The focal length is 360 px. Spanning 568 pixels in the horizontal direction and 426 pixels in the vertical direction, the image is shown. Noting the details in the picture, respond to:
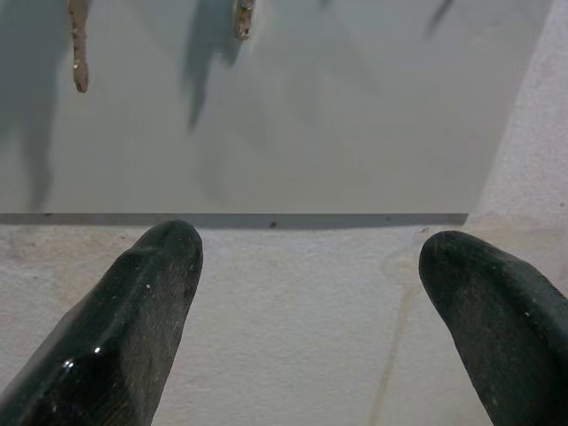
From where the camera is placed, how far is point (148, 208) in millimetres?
181

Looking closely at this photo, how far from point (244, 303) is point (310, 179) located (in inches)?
3.50

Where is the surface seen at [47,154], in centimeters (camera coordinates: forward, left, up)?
(15.7, 10.7, 2.5)

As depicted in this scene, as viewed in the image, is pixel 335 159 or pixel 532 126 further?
pixel 532 126

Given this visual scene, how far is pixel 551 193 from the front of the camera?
0.890 feet

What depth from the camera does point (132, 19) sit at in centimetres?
14.4

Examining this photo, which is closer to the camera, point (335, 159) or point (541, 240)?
point (335, 159)

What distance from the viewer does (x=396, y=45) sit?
18.0 cm

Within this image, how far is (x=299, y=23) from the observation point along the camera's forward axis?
0.163 meters

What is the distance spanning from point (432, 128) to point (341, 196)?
66 mm

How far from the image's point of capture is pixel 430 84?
0.641 feet

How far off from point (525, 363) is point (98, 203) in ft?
0.578

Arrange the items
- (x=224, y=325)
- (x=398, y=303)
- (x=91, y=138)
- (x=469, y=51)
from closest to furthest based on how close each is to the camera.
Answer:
(x=91, y=138)
(x=469, y=51)
(x=224, y=325)
(x=398, y=303)

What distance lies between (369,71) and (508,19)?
0.085 m

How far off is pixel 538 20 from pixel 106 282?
250mm

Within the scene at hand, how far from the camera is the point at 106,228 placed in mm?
181

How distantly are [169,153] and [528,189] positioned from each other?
248 millimetres

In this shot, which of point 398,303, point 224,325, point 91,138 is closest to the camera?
point 91,138

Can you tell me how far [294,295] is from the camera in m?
0.236

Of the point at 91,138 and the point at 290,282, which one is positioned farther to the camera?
the point at 290,282

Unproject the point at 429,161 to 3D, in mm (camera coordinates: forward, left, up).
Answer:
(219, -86, 31)

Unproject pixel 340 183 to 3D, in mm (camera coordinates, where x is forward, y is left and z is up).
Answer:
(207, -30, 17)

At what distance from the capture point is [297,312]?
243 millimetres
